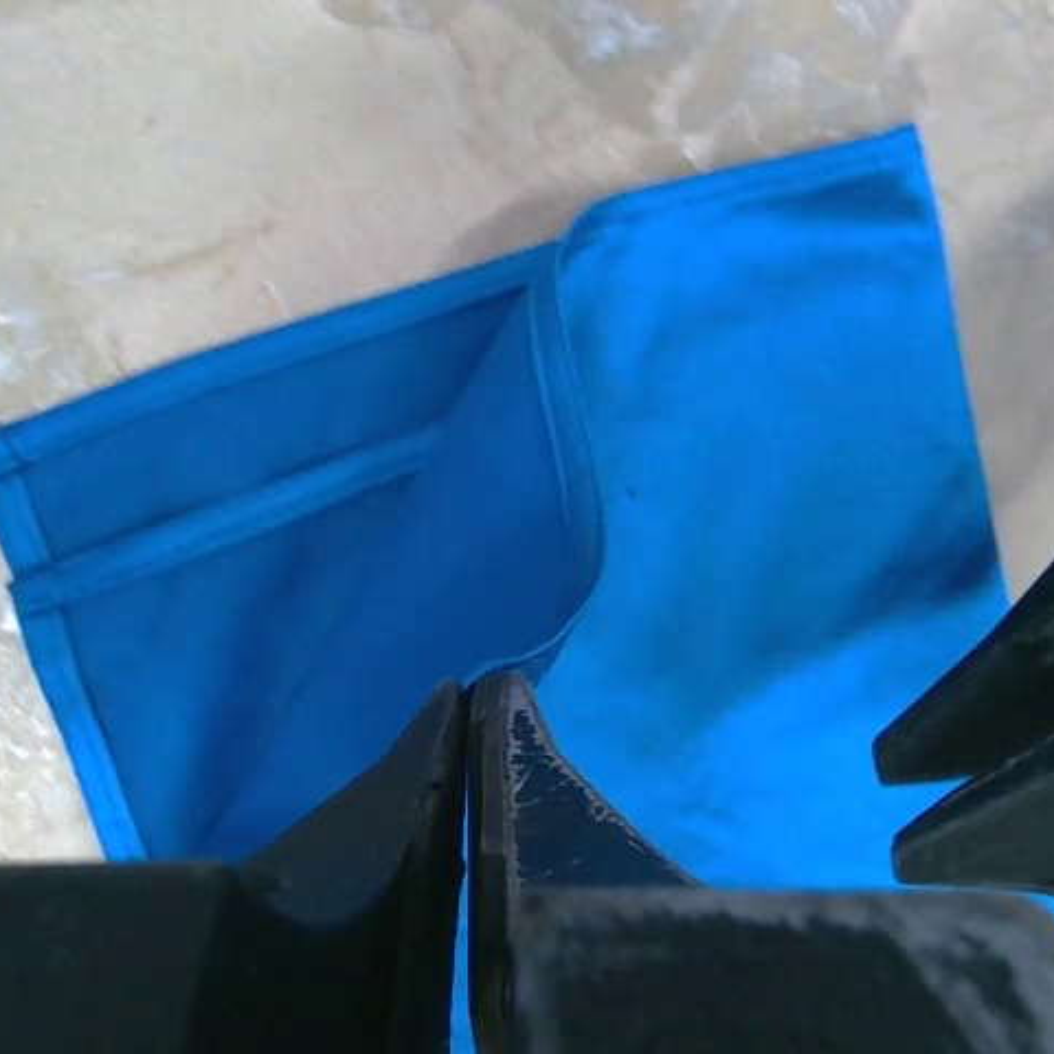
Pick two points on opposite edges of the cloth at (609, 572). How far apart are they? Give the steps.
Actual size ≈ 24.3 cm
Endpoints: (51, 702), (982, 487)
Size in the image = √((982 - 51)² + (702 - 487)²) = 956 px
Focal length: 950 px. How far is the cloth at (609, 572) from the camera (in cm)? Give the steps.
Distance = focal length · actual size / size in the image = 950 · 24.3 / 956 = 24.1 cm
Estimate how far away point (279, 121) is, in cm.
20.7
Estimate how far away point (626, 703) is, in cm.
24.5
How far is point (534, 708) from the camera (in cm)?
13.1
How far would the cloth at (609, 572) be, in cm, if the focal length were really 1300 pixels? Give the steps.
Distance = focal length · actual size / size in the image = 1300 · 24.3 / 956 = 33.0 cm
